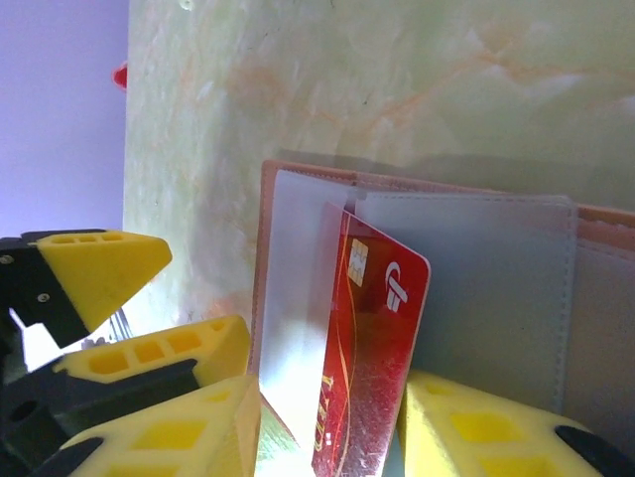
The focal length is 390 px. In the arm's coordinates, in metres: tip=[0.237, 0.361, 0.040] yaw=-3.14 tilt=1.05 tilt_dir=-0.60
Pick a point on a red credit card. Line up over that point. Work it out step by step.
Red credit card: at (382, 278)
Spot straight below the gripper: (365, 381)
Gap right in the image ≈ 0.009 m
Gap up in the image ≈ 0.027 m
Image right, in the arm's axes = (cos(yaw), sin(yaw)) = (cos(-3.14), sin(-3.14)) = (-1.000, -0.002)
Image up, in the arm's axes = (-sin(yaw), cos(yaw)) = (0.002, -1.000)
Move = gap right × image right + gap up × image up = 0.009 × (-1.000, -0.002) + 0.027 × (0.002, -1.000) = (-0.009, -0.027) m
New position = tip + move = (0.237, 0.361) + (-0.009, -0.027) = (0.228, 0.334) m
Distance to move = √((-0.009)² + (-0.027)²) = 0.028 m
Lined up before the move (within 0.02 m)? 0.028 ≥ 0.02, so no
